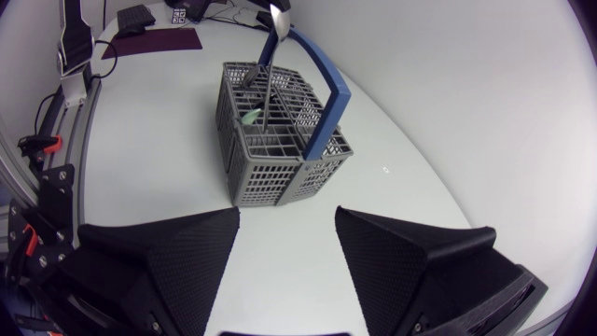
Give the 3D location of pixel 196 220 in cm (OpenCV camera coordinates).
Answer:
(-3.4, 2.3, 6.9)

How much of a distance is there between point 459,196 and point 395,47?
580 millimetres

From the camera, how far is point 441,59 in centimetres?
50.8

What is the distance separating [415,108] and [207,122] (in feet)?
2.160

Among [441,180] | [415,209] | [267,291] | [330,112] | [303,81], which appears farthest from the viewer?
[441,180]

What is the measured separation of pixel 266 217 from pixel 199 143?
0.570 ft

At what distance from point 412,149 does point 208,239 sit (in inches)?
28.13

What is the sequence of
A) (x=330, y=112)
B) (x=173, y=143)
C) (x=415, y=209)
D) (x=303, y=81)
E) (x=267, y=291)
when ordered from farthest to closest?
(x=415, y=209)
(x=303, y=81)
(x=173, y=143)
(x=267, y=291)
(x=330, y=112)

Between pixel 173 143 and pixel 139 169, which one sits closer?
pixel 139 169

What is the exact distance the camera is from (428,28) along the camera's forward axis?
0.507 metres

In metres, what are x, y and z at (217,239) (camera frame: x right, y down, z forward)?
(-0.031, 0.036, 0.083)

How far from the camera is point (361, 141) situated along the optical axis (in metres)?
0.534

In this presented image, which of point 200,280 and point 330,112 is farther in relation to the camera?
point 330,112

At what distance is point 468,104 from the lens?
1.544 ft

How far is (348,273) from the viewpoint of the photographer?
281 mm

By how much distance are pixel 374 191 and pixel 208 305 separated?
415 mm

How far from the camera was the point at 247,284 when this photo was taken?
22.9 centimetres

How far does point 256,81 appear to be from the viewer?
1.039 ft

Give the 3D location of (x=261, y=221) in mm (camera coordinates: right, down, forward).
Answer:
(-41, 93, 296)

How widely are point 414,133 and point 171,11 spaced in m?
1.301

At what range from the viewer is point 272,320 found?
0.675 ft

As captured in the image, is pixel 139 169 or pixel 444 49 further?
pixel 444 49

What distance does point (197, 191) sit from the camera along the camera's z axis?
28.9cm
